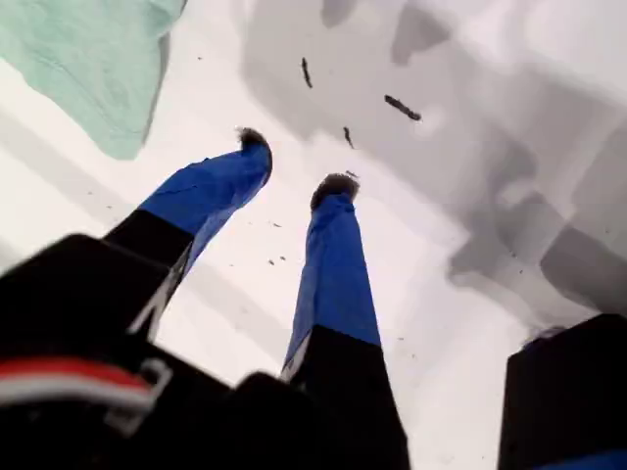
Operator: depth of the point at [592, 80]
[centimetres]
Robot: Around 13.8 centimetres.
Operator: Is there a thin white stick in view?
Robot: No
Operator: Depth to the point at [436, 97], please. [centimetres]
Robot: 15.9 centimetres or so.
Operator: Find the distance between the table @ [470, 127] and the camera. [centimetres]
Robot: The table @ [470, 127] sits about 16.0 centimetres away.
